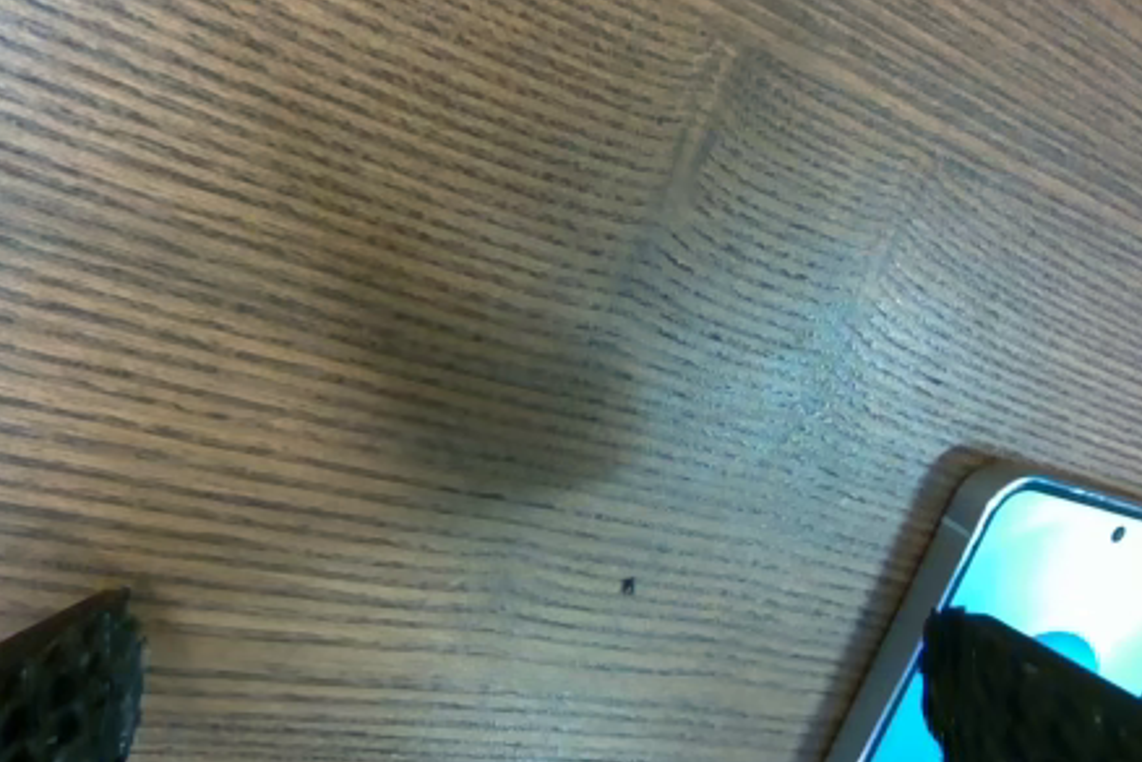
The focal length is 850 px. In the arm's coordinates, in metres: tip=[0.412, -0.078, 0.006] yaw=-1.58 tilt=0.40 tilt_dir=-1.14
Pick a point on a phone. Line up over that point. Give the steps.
Phone: pixel (1054, 557)
Spot straight below the gripper: (486, 561)
Error right in the image ~ 0.101 m
Error up in the image ~ -0.016 m
Image right, in the arm's axes = (cos(yaw), sin(yaw)) = (cos(-1.58), sin(-1.58)) = (-0.009, -1.000)
Image up, in the arm's axes = (-sin(yaw), cos(yaw)) = (1.000, -0.009)
Move = error right * image right + error up * image up = 0.101 * (-0.009, -1.000) + (-0.016) * (1.000, -0.009) = (-0.017, -0.101) m
New position = tip + move = (0.412, -0.078) + (-0.017, -0.101) = (0.395, -0.179) m
Distance to move = sqrt((-0.017)**2 + (-0.101)**2) = 0.102 m
Lined up before the move (within 0.02 m)? 0.102 >= 0.02, so no
